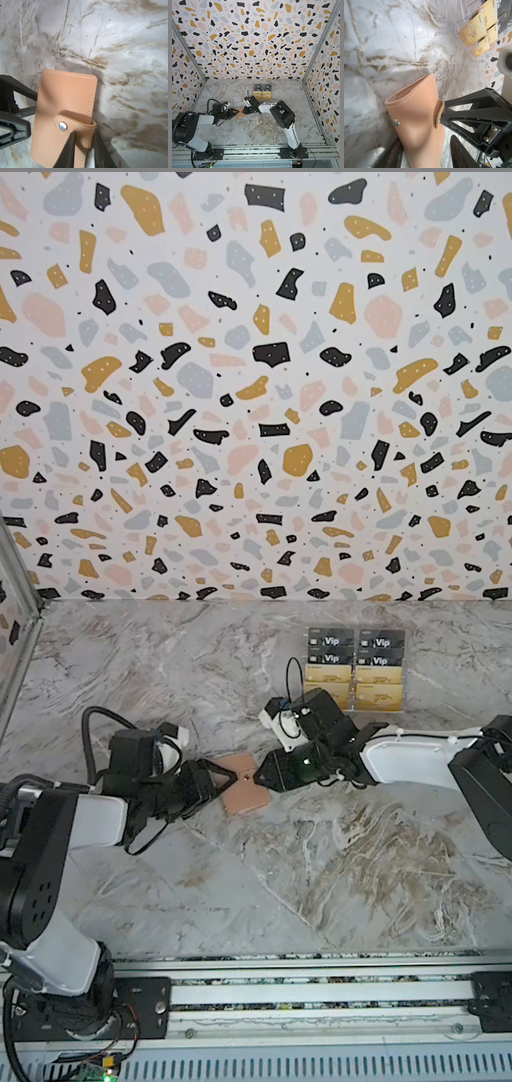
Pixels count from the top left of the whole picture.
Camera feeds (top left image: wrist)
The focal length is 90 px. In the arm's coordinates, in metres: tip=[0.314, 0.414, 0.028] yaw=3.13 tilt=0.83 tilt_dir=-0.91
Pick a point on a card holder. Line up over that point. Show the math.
Card holder: at (65, 94)
Going straight down, the gripper lands at: (84, 137)
Offset right in the picture: about -0.016 m
Offset up in the picture: about 0.040 m
Picture right, in the arm's axes = (cos(yaw), sin(yaw)) = (cos(3.13), sin(3.13)) = (-1.000, 0.012)
Picture up, in the arm's axes = (-sin(yaw), cos(yaw)) = (-0.012, -1.000)
Move = offset right * picture right + offset up * picture up = -0.016 * (-1.000, 0.012) + 0.040 * (-0.012, -1.000) = (0.016, -0.040) m
Goal = tip + move = (0.314, 0.414) + (0.016, -0.040) = (0.330, 0.374) m
Distance to move = sqrt(0.016^2 + (-0.040)^2) = 0.043 m
Lined up already (within 0.02 m)? 0.043 >= 0.02, so no
